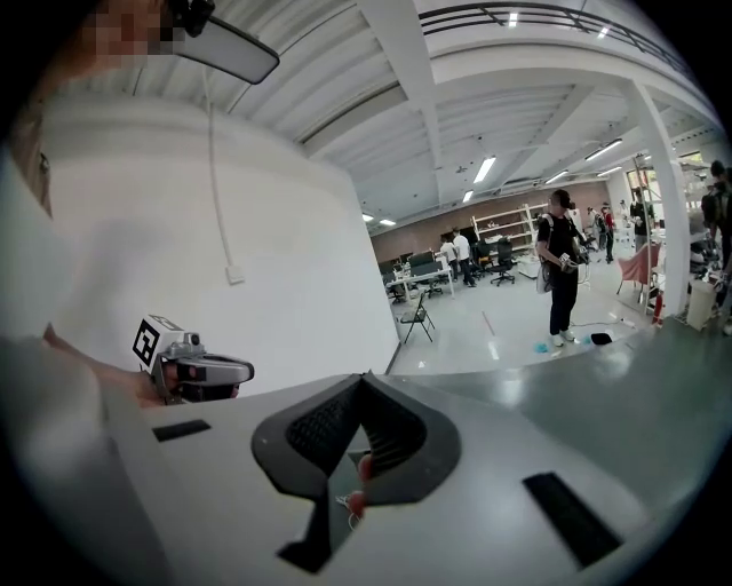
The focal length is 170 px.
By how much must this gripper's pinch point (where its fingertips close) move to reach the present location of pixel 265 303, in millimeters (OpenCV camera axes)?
(-590, 25, 831)

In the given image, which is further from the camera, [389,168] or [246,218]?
[389,168]

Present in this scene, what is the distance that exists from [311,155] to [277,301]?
1526 millimetres

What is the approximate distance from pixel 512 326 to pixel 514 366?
0.949m

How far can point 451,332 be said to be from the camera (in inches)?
105.40

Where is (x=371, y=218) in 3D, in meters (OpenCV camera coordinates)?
(0.111, -1.721, 3.896)

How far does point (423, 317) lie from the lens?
102.68 inches

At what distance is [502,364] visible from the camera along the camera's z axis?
1580mm

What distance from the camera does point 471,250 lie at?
16.551ft

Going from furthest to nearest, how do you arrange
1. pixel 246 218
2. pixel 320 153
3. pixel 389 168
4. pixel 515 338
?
pixel 389 168
pixel 515 338
pixel 320 153
pixel 246 218

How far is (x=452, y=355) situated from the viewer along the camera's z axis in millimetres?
2106

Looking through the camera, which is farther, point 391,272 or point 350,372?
point 391,272

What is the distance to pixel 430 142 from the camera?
1.773m

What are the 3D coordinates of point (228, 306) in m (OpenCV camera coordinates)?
(-0.704, 0.079, 0.739)

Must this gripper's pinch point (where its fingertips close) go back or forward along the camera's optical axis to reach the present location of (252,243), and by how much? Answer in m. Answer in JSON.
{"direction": "forward", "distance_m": 0.807}

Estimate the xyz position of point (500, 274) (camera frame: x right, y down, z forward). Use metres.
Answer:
(3.838, -0.475, 4.203)

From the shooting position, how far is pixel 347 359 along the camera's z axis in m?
1.492

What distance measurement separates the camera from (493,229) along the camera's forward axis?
15.505ft

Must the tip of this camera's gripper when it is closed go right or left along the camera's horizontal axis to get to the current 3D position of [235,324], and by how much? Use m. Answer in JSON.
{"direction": "left", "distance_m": 0.668}

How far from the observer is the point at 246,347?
779 millimetres

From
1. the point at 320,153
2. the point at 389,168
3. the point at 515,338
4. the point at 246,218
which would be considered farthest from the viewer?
the point at 389,168

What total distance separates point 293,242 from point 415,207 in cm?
512.8

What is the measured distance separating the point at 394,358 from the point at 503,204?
19.208 ft

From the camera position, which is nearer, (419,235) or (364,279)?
(364,279)

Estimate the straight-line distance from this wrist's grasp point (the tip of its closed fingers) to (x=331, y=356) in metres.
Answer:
1.339

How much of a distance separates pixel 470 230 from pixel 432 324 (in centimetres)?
377.7

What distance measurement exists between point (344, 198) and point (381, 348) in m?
1.988
